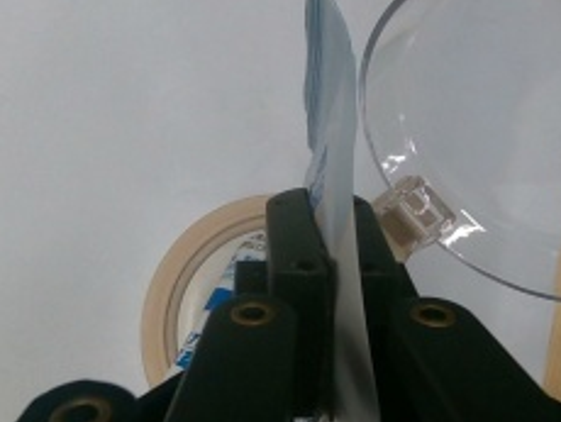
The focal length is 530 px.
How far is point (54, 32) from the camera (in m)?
0.249
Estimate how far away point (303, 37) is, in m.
0.268
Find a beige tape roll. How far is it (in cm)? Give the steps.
Position in the image: (232, 220)
Edges: (142, 349), (240, 201)
Span in the image = √((240 - 142)² + (349 - 201)²) = 178 px
True span ≈ 4.9 cm
Distance = focal length · true span / span in the image = 530 · 4.9 / 178 = 14.6 cm
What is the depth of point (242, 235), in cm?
16.2
